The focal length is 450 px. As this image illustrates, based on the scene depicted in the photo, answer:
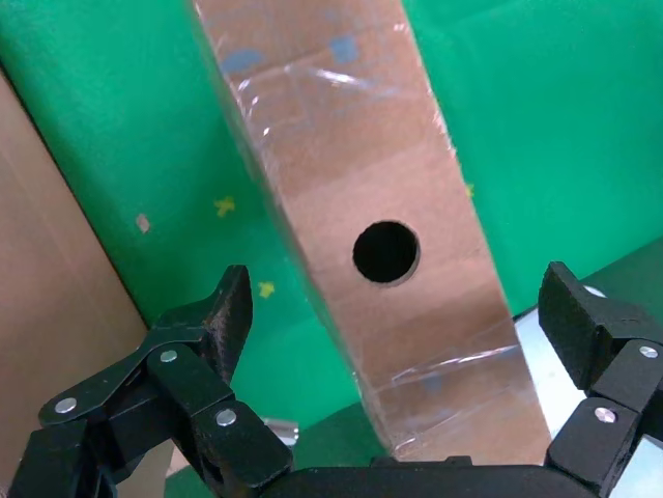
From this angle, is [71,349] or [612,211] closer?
[71,349]

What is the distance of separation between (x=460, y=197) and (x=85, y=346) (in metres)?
0.218

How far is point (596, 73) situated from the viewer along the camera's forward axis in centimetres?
38.6

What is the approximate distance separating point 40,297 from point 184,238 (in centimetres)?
12.2

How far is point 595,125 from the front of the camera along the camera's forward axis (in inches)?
15.65

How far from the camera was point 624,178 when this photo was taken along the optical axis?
0.417 meters

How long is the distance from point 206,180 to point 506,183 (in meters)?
0.252

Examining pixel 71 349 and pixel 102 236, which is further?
pixel 102 236

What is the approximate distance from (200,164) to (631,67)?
388 mm

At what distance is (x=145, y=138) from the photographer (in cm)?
32.2

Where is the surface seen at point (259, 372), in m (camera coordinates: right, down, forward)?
(-0.060, 0.104, 0.383)

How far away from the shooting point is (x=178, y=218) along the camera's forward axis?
0.338 metres

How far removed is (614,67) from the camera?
1.276 ft

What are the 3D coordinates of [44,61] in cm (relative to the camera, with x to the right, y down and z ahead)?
(-18.2, -11.9, 30.0)

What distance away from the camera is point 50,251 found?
0.258 metres

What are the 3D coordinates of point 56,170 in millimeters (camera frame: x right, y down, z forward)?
(-180, -51, 310)

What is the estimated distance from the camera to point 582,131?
396mm

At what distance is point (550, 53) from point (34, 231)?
1.309ft

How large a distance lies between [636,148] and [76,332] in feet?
1.579

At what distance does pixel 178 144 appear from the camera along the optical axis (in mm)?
327
